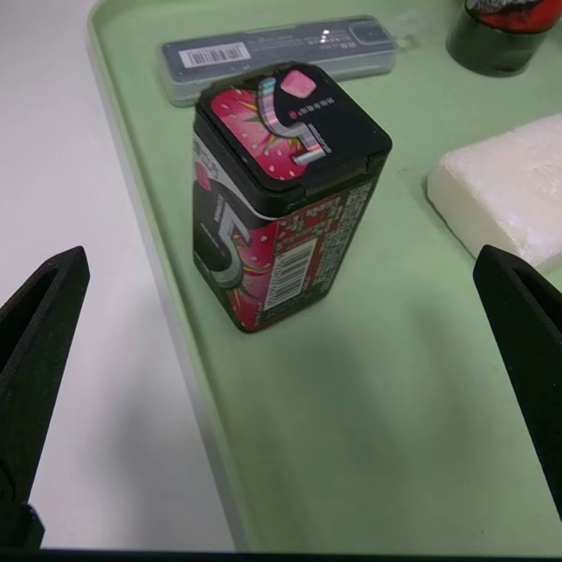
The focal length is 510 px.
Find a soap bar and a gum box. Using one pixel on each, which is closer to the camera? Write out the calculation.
Soap bar: pixel (548, 184), depth ≈ 21.0 cm
Gum box: pixel (283, 194), depth ≈ 12.4 cm
Compare the depths: 12.4 < 21.0
Closer: gum box
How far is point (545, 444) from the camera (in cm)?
9.5
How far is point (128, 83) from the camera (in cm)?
26.0
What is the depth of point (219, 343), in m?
0.188
